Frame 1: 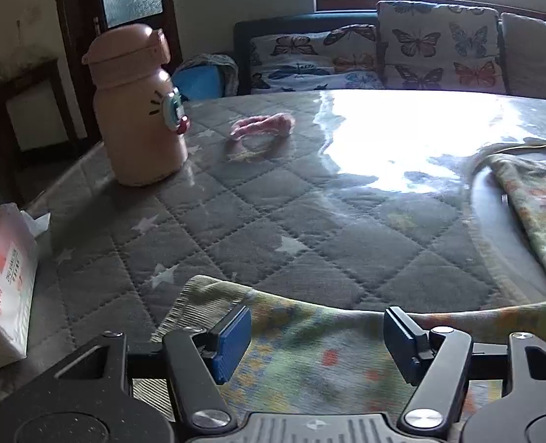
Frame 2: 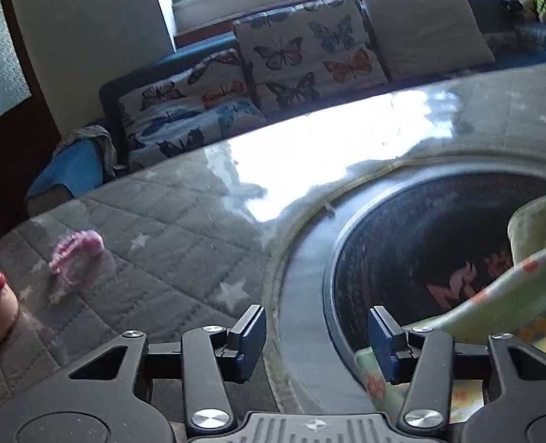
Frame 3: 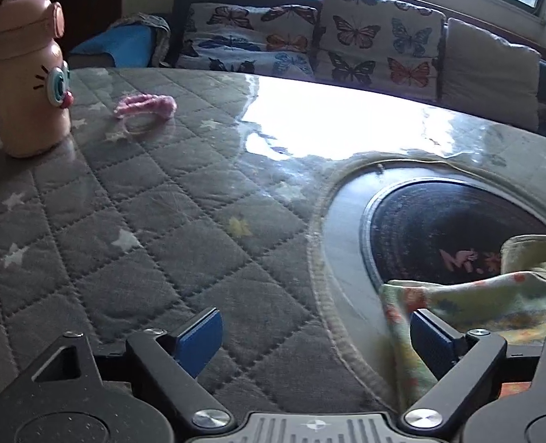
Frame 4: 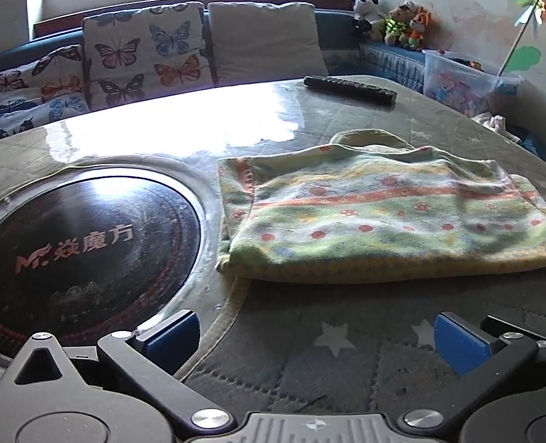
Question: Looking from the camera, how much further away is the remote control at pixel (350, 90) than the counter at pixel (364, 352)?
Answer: 0.384 metres

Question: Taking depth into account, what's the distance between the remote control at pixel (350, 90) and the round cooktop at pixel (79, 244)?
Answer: 0.491 metres

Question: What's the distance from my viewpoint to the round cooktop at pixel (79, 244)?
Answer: 0.269 metres

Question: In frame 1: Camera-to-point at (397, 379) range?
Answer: 0.146 metres

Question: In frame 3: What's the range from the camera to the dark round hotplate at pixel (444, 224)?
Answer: 0.280 metres

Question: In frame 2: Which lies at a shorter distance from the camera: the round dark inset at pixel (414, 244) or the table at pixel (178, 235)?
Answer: the round dark inset

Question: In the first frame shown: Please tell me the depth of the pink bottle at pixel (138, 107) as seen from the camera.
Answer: 0.289 metres

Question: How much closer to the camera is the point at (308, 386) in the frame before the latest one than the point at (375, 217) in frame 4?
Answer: 0.105 metres

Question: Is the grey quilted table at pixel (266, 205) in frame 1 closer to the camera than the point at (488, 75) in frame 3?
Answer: yes

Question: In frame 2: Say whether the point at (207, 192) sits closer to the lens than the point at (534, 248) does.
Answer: no

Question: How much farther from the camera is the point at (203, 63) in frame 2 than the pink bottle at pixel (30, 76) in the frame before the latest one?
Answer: 1.266 metres

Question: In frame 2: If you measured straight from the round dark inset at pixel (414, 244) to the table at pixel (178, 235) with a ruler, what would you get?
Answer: 0.197 metres

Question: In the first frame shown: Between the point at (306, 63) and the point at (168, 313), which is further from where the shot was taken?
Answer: the point at (306, 63)

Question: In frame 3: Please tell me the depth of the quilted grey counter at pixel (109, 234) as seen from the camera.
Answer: 0.229 metres

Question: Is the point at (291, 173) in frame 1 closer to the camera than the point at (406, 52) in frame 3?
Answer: yes

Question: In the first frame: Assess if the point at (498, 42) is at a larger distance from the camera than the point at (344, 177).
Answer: yes

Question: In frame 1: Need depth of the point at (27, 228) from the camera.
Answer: 0.248 metres

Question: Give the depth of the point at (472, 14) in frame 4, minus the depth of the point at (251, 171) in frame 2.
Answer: 0.997 metres

